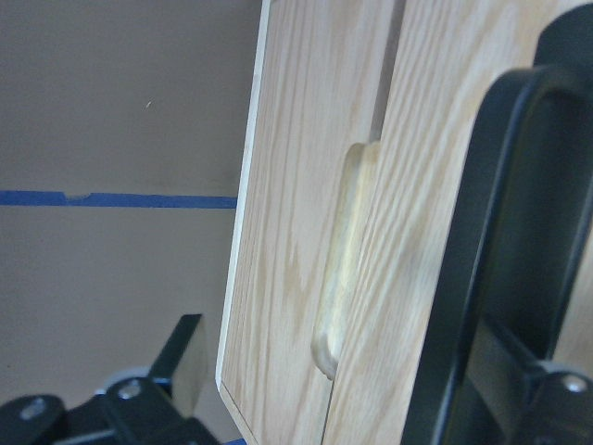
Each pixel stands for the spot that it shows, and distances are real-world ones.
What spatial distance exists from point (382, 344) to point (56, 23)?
10.63 inches

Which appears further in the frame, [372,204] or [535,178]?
[372,204]

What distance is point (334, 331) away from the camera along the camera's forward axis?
0.760 ft

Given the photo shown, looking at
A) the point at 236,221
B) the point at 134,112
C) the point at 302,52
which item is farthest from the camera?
the point at 236,221

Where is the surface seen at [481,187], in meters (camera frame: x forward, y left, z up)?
(0.121, -0.050, 0.009)

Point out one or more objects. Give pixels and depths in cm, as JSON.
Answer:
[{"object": "bar", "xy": [505, 213], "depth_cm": 11.9}]

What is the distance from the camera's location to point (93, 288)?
31.8cm

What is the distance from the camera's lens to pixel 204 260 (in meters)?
0.35

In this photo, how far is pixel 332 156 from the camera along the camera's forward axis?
239 millimetres

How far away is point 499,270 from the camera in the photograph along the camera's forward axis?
0.421 feet

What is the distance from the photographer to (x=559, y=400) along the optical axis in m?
0.10

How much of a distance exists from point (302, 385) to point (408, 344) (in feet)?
0.32

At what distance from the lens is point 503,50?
15.1cm

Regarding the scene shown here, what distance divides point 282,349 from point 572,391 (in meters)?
0.20

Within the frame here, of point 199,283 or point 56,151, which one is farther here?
point 199,283

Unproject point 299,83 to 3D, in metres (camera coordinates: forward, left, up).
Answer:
(0.271, 0.003, 0.086)

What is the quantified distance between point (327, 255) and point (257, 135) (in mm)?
128

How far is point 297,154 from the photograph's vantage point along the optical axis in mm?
271
